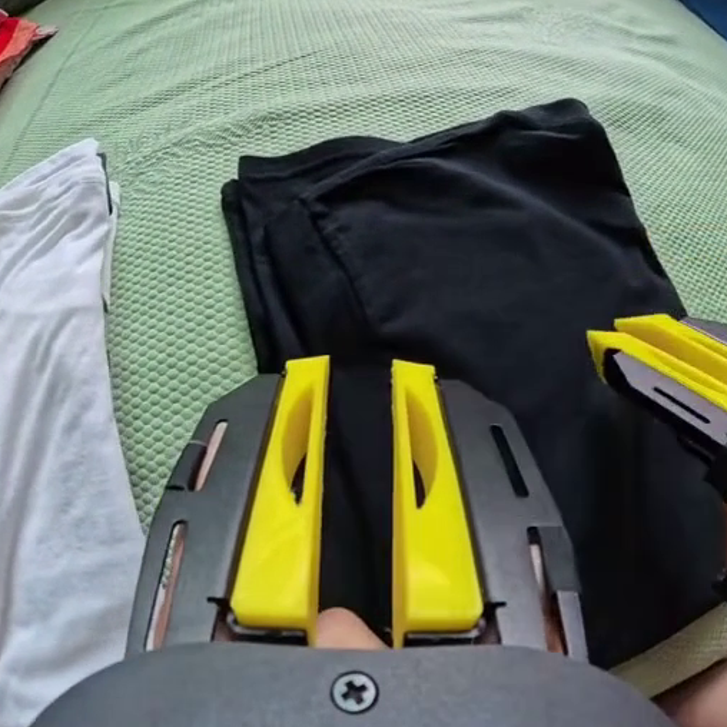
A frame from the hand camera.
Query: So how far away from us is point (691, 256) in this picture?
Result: Close to 29.4 centimetres.
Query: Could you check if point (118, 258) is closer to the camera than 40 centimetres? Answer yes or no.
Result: Yes.
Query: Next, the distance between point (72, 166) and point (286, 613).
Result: Straight line: 31.8 centimetres.
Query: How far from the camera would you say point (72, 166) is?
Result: Approximately 22.6 centimetres.
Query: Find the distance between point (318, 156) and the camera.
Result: Close to 28.1 centimetres.
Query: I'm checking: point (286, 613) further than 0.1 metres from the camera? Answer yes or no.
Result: No.
